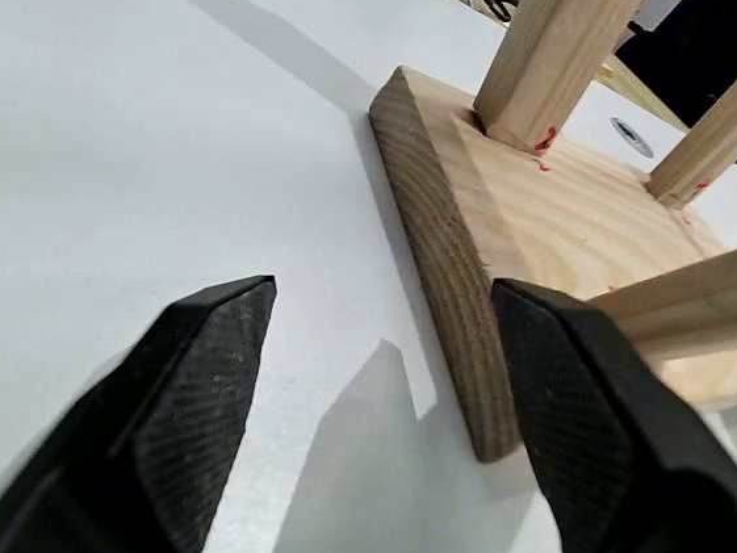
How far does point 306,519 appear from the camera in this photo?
0.08m

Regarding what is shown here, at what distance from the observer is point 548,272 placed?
0.13 m

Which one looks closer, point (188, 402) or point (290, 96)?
point (188, 402)

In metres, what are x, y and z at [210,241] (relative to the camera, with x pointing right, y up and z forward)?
(-0.043, 0.010, 0.110)

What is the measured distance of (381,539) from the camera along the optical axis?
86 mm

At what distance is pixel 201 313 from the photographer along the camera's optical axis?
0.07 m

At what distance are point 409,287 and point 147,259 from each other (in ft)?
0.25

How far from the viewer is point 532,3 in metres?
0.16

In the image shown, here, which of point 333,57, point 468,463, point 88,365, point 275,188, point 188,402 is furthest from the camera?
point 333,57

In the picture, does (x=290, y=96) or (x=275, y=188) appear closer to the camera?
(x=275, y=188)

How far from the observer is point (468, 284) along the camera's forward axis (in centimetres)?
12.3

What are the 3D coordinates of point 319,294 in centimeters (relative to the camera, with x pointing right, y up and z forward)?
(-1.4, -0.5, 11.6)

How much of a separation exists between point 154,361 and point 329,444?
1.86 inches

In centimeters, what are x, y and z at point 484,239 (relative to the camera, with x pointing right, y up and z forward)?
(3.7, 1.2, 12.5)

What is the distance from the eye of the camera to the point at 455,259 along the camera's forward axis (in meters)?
0.13

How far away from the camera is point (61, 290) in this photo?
88mm

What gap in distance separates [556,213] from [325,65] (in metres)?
0.13

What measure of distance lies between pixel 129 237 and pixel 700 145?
0.32 meters

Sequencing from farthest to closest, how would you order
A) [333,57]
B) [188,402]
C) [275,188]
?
1. [333,57]
2. [275,188]
3. [188,402]

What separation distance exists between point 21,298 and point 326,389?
0.219 feet

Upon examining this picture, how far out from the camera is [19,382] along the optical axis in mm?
77

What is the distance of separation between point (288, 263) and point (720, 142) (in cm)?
28.3
